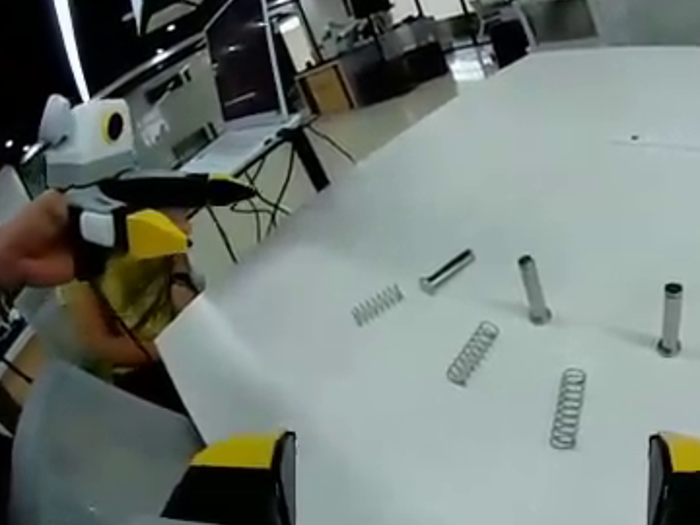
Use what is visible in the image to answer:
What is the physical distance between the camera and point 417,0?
16.586 feet

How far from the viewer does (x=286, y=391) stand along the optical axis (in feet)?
1.188

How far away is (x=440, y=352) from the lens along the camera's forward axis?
12.31 inches

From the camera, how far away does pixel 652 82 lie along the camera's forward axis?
0.546m

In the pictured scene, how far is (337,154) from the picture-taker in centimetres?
368.5

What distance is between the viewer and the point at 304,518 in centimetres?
24.9

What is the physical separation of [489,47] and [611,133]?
5.079 meters

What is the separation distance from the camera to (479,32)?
4.653 meters

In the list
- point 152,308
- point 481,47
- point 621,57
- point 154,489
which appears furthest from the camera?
point 481,47

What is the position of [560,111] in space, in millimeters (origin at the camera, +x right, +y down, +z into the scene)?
(339, -258, 589)

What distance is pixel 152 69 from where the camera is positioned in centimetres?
518.3

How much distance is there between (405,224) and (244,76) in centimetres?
40.9

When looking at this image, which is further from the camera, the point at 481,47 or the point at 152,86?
the point at 152,86

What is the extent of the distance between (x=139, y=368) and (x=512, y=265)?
1.053 m

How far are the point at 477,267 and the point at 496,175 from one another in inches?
7.28

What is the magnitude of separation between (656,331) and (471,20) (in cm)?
580.2

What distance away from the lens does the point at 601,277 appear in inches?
11.27

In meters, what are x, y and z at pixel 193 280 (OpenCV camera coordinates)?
(-0.492, 0.055, 1.218)

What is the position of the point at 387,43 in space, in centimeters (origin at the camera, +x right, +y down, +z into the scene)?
(34.1, -280.2, 478.2)

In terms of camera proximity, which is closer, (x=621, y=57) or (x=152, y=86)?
(x=621, y=57)

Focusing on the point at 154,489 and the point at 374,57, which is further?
the point at 374,57

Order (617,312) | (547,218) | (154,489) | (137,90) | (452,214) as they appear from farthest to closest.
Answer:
(137,90) → (452,214) → (547,218) → (154,489) → (617,312)

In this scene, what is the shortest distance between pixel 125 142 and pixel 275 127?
32.9 centimetres
